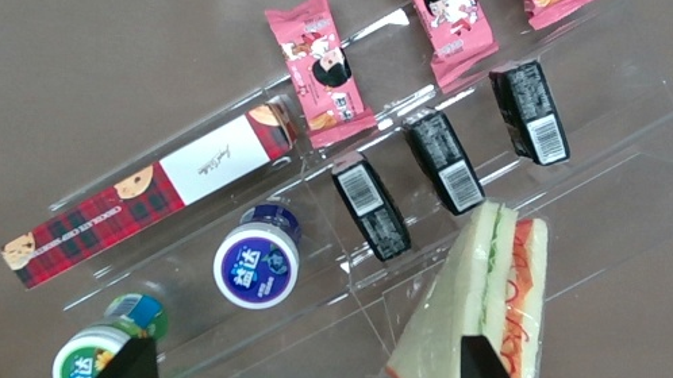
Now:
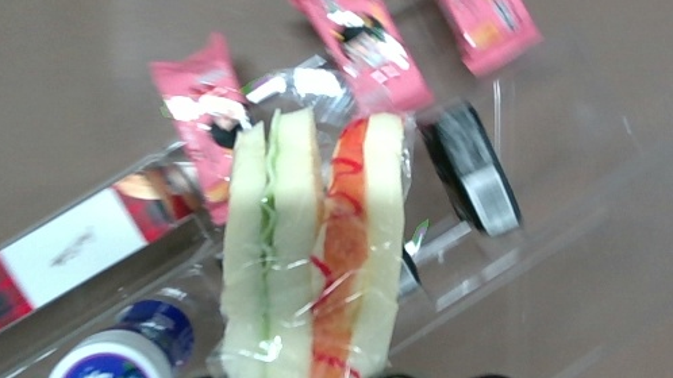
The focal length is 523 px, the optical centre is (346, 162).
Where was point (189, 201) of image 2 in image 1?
[294, 128]
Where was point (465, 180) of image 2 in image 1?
[527, 122]
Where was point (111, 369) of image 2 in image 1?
[260, 248]
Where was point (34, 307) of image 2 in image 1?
[185, 204]
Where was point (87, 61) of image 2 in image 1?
[202, 5]
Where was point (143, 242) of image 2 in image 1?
[268, 159]
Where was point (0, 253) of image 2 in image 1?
[160, 161]
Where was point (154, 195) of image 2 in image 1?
[276, 122]
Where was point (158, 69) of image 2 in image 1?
[271, 17]
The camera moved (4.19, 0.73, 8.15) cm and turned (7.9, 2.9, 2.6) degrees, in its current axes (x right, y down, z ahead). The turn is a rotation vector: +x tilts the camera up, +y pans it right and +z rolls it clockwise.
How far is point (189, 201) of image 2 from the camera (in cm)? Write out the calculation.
Match in image 1: (294, 128)
Lens distortion: small
With the camera's turn undone = (294, 128) rotated by (-7.9, -2.9, -2.6) degrees = (267, 203)
Parallax in x = 267 - 189 = 78 px
Pixels from centre = 267 - 346 = -79 px
Depth = (focal length * move right - pixels from centre * move ahead) / parallax = (523 * 4.19 - (-79) * 8.15) / 78 = (2191.37 - (-643.85)) / 78 = 2835.22 / 78 = 36.3 cm
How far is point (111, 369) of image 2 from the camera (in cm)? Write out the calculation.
Match in image 1: (260, 248)
Lens distortion: small
With the camera's turn undone = (260, 248) rotated by (-7.9, -2.9, -2.6) degrees = (235, 330)
Parallax in x = 235 - 111 = 124 px
Pixels from centre = 235 - 346 = -111 px
Depth = (focal length * move right - pixels from centre * move ahead) / parallax = (523 * 4.19 - (-111) * 8.15) / 124 = (2191.37 - (-904.65)) / 124 = 3096.02 / 124 = 25.0 cm
